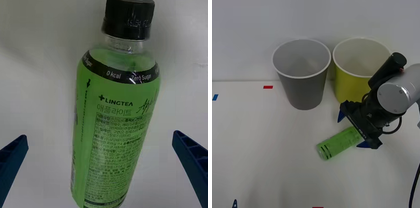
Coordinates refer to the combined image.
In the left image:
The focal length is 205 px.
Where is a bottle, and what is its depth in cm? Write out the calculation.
Location: (115, 131)
Endpoints: (76, 102), (154, 106)
Size in pixels = sqrt((154 - 76)^2 + (106 - 102)^2) = 78 px
Actual size ≈ 5.5 cm
Depth = focal length * actual size / size in pixels = 205 * 5.5 / 78 = 14.5 cm
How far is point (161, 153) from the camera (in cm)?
22.2
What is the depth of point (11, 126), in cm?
25.9
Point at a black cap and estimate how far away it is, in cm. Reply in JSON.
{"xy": [129, 16], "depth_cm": 11.4}
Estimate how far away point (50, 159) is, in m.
0.27
